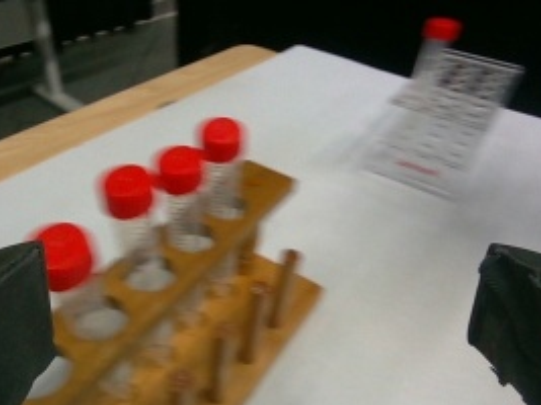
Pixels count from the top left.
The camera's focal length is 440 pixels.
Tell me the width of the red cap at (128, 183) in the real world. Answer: 1.7 cm
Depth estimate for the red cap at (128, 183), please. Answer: 16.0 cm
